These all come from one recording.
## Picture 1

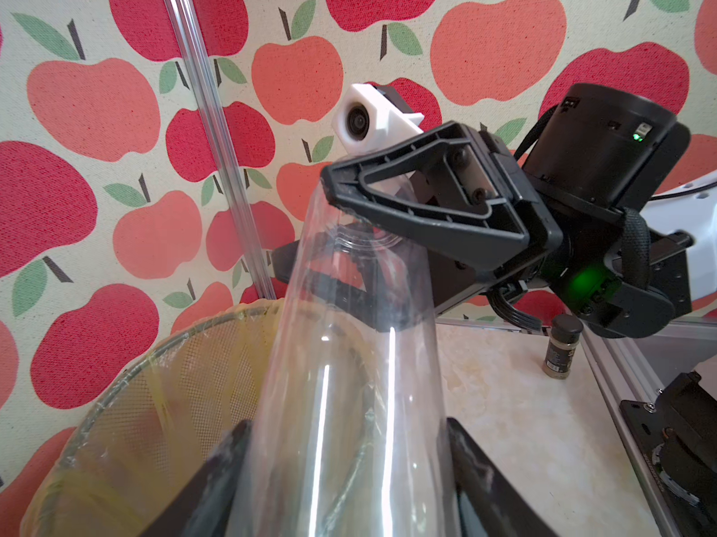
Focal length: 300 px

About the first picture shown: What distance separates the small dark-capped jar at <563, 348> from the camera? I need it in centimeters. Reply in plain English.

Roughly 50.4 cm.

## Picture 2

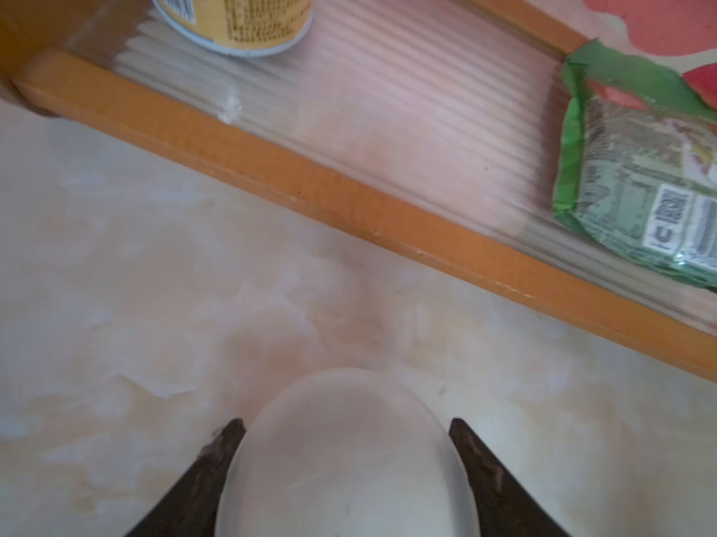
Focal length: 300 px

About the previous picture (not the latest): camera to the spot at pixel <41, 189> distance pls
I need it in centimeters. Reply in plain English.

37.6 cm from the camera.

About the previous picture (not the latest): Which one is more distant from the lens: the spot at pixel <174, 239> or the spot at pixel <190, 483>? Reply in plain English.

The spot at pixel <174, 239>, by depth.

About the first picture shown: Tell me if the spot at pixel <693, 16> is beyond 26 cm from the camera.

yes

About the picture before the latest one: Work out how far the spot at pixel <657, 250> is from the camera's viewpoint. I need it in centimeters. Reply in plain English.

Maybe 16.9 cm.

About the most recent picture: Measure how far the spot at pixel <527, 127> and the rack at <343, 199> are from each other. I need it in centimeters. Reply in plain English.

I get 13.5 cm.

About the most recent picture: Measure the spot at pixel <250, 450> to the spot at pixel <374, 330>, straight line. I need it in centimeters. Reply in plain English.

They're about 6.6 cm apart.

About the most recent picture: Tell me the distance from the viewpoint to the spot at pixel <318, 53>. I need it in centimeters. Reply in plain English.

It's roughly 15.5 cm from the lens.

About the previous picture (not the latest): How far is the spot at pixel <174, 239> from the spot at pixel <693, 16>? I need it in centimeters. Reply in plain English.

Straight line: 85.7 cm.

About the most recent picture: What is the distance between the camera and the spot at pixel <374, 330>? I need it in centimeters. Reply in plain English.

The camera is 13.2 cm from the spot at pixel <374, 330>.

